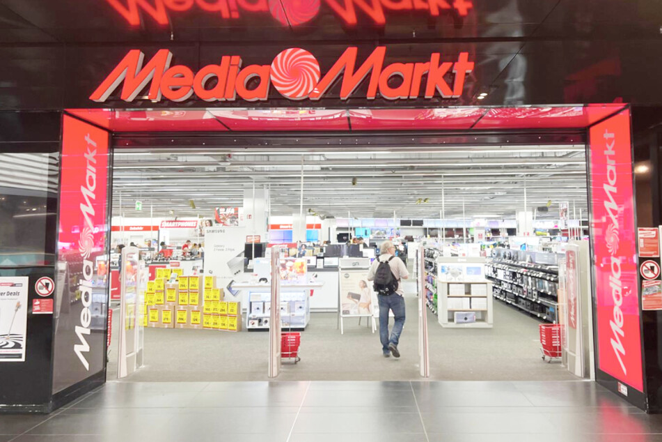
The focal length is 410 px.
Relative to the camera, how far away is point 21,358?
3875 mm

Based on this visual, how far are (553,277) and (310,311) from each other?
522cm

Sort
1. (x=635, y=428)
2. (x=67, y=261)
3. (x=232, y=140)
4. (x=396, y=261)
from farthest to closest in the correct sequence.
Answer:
1. (x=396, y=261)
2. (x=232, y=140)
3. (x=67, y=261)
4. (x=635, y=428)

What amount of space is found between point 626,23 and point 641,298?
253 cm

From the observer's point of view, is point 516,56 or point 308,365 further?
point 308,365

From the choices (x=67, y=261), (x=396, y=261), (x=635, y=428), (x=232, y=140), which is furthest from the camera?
(x=396, y=261)

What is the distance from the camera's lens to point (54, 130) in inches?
158

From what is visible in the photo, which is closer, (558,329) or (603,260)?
(603,260)

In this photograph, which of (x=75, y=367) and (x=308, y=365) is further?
(x=308, y=365)

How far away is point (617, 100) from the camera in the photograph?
12.8 feet

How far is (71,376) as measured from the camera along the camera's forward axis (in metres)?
4.14

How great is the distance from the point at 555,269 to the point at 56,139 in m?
8.51

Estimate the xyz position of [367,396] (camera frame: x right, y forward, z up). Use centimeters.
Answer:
(37, 418, -181)

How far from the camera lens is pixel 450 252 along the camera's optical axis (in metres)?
9.78

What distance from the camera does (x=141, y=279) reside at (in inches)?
219

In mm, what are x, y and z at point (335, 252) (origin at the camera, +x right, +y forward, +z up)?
(125, 10398, -812)

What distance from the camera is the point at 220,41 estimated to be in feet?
13.1

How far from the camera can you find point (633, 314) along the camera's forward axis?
389 cm

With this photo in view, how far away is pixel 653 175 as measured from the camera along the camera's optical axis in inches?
150

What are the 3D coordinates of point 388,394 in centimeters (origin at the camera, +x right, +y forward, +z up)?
(60, 422, -181)

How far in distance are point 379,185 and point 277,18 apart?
1139 cm

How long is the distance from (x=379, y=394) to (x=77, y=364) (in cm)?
317

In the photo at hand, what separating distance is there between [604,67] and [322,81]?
2.67 m
